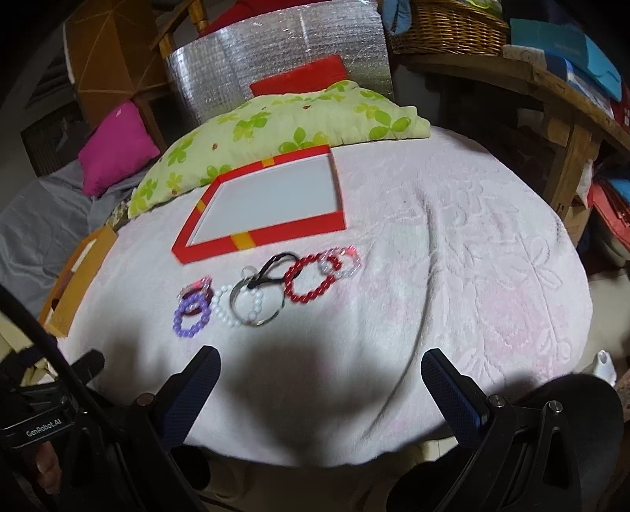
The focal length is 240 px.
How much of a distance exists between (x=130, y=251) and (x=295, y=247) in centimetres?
42.9

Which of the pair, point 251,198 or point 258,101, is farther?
point 258,101

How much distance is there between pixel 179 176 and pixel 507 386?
0.773 meters

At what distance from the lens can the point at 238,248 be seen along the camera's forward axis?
32.0cm

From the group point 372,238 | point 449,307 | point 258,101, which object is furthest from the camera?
point 258,101

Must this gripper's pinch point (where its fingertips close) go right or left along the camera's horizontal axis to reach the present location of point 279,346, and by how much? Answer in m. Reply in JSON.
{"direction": "left", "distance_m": 0.040}

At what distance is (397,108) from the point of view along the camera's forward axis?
0.473 m

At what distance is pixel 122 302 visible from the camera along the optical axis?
1.072ft

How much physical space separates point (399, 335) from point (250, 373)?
0.483 feet

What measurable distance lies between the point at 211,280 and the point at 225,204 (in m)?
0.197

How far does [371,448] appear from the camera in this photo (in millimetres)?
190

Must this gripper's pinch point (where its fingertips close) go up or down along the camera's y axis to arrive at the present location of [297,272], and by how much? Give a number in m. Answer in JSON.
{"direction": "up", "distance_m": 0.042}

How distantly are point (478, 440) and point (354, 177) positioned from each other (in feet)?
1.376

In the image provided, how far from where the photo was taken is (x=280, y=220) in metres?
0.344

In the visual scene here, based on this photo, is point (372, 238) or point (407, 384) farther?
point (372, 238)

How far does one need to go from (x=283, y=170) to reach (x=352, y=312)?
14.22 inches

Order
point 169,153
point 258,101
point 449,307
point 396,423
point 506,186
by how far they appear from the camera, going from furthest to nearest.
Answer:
point 258,101
point 169,153
point 506,186
point 449,307
point 396,423

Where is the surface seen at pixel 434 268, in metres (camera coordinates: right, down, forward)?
(0.123, -0.010, 0.239)

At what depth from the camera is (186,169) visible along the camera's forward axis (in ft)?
1.731

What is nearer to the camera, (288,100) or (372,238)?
(372,238)

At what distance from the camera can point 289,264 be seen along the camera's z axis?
11.27 inches

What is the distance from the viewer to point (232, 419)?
197mm

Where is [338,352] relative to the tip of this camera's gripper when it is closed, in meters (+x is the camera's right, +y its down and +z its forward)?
(0.016, 0.032, 0.084)

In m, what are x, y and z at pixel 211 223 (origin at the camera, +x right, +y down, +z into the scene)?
(-0.192, -0.097, 0.393)

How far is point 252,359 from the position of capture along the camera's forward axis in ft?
0.734

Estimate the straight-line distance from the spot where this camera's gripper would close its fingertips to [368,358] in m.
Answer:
0.095

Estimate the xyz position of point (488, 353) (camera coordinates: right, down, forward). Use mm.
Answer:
(163, 74, 184)
